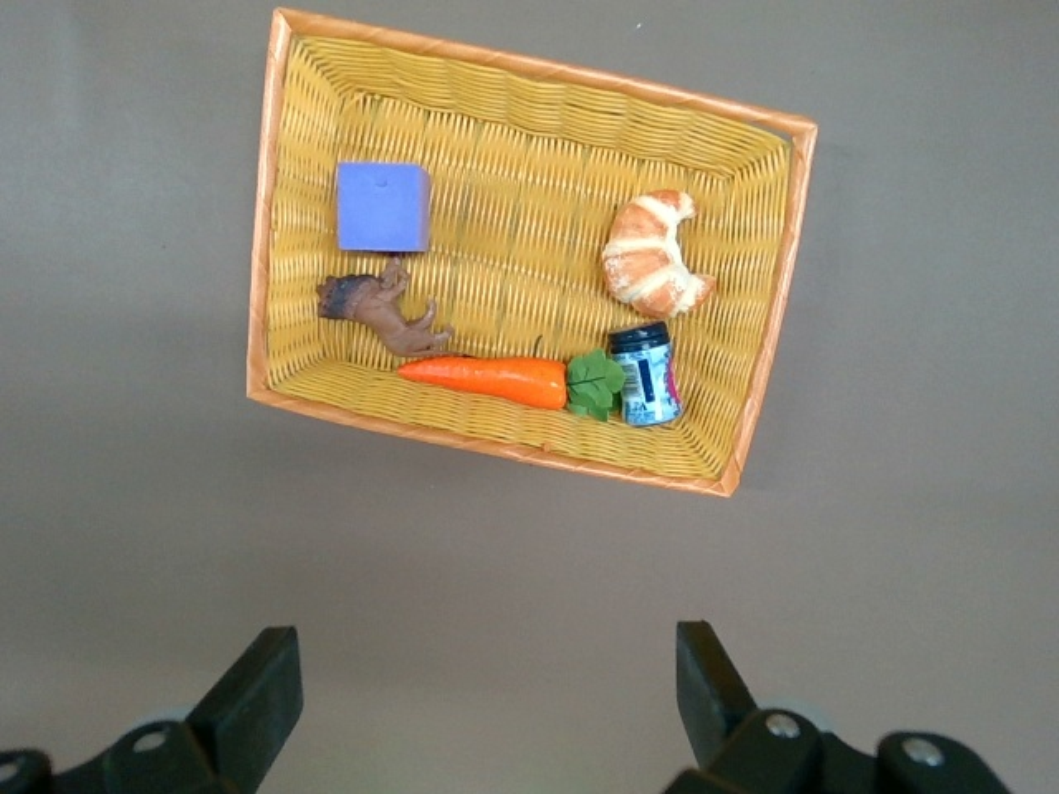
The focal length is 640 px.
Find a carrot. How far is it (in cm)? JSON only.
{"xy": [482, 376], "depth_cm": 52.1}
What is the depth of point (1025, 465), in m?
0.551
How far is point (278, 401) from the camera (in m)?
0.489
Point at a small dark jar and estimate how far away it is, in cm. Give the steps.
Position in the image: (644, 376)
Edges: (637, 327), (654, 423)
Apparent span = √((654 − 637)² + (423 − 327)²) = 97 px
Physical span ≈ 7.6 cm
Distance = focal length × physical span / apparent span = 640 × 7.6 / 97 = 50.1 cm
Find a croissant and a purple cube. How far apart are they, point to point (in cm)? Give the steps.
Croissant: at (654, 252), depth ≈ 48.3 cm
Purple cube: at (383, 204), depth ≈ 46.3 cm
Gap in the image plane ≈ 20.2 cm
Depth gap = 48.3 − 46.3 = 2.0 cm
Total distance = √(gap in the image plane² + depth gap²) = √(20.2² + 2.0²) = 20.3 cm
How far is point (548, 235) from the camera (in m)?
0.523
